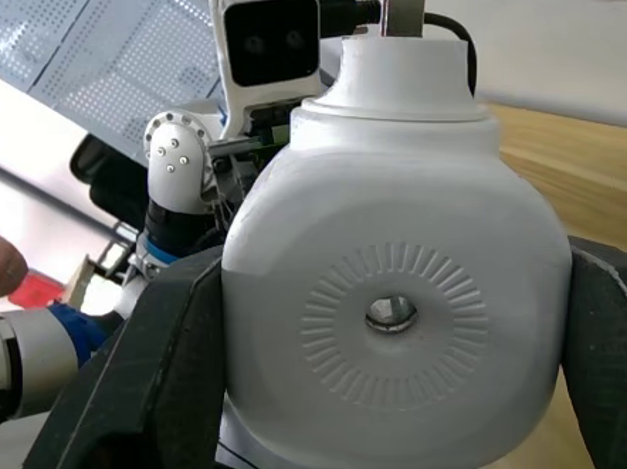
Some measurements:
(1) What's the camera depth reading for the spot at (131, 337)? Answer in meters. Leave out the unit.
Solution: 0.071
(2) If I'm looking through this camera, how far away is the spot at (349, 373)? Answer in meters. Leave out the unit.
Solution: 0.092
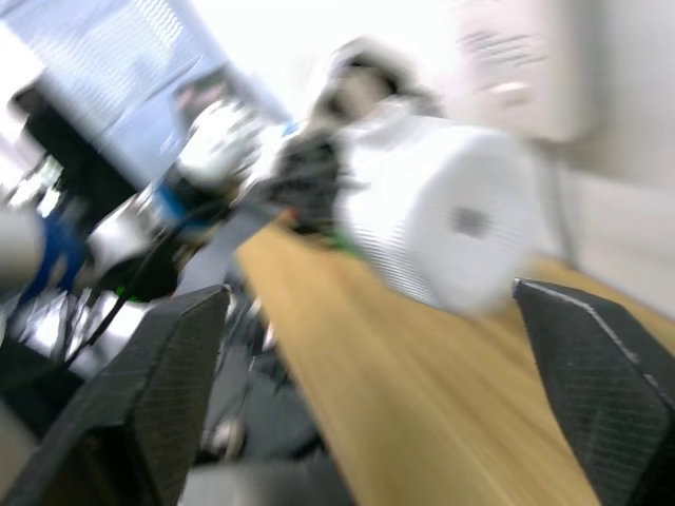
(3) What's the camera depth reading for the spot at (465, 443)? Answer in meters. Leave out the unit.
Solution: 0.333
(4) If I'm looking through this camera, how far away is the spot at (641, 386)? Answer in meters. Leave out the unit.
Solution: 0.061
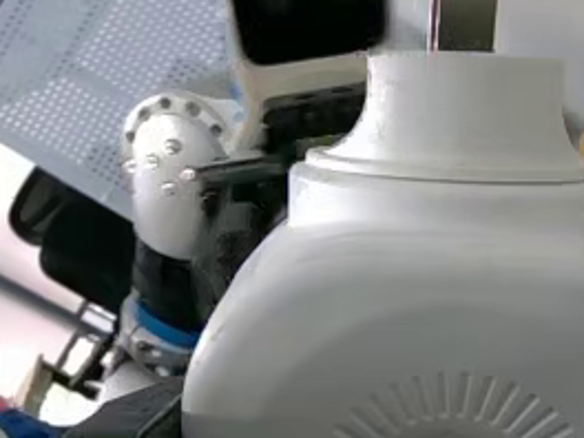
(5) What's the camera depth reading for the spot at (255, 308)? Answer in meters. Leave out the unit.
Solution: 0.086
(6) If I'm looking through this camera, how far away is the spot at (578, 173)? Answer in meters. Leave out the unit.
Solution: 0.090
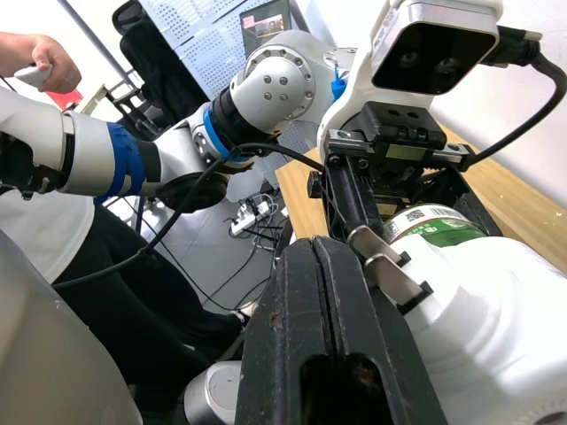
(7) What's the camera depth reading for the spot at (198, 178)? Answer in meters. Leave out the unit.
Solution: 0.308
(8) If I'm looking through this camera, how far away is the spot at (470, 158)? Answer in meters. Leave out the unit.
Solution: 0.165
